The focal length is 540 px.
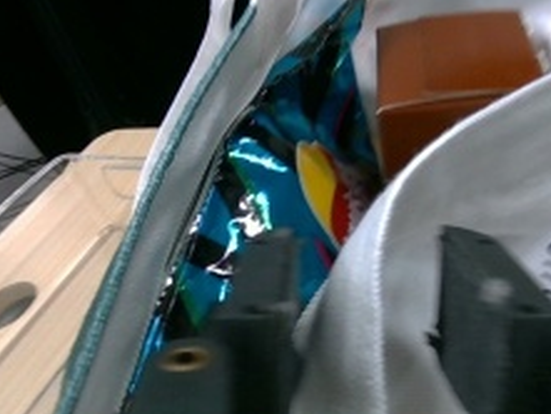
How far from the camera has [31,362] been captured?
1.274 ft

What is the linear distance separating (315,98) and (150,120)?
1.46 m

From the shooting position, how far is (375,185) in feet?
0.59

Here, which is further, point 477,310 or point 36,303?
point 36,303

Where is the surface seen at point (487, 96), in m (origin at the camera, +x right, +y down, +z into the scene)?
(0.065, -0.034, 0.162)

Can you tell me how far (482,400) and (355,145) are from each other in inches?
4.53

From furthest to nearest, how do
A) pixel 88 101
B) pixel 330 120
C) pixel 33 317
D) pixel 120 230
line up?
pixel 88 101 > pixel 120 230 > pixel 33 317 > pixel 330 120

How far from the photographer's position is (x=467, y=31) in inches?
7.40

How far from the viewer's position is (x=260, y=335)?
7.8 cm

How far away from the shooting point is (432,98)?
0.544ft

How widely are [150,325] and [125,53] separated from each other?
1404mm

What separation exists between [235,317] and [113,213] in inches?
17.83

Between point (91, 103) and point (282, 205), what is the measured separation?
1397mm

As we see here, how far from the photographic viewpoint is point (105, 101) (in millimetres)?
1434

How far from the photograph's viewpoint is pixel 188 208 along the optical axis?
155 millimetres

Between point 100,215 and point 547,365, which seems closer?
point 547,365

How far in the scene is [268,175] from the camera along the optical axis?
0.522 feet

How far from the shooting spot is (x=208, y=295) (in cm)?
14.7

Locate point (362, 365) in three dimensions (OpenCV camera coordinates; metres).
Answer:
(0.015, 0.026, 0.088)

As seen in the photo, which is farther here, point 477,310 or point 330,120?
point 330,120

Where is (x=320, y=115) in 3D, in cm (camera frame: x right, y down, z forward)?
(1.5, -3.0, 17.7)

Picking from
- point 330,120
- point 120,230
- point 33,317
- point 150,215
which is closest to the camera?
point 150,215

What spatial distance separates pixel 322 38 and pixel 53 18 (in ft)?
4.20
